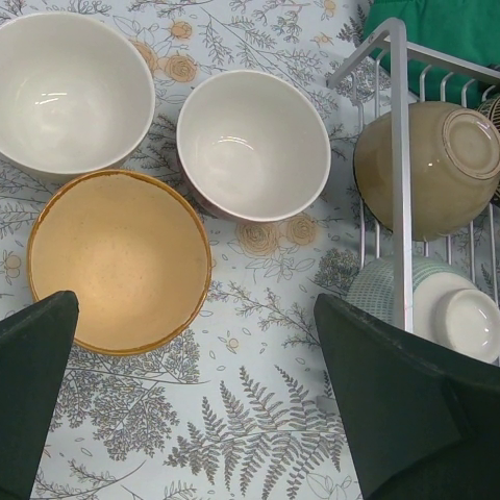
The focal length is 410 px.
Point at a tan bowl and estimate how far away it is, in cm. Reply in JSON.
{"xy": [118, 240], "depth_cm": 30.0}
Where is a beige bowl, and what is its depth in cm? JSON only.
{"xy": [455, 143], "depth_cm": 27.9}
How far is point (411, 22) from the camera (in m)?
0.38
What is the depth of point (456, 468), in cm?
7.0
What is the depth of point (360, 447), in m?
0.11
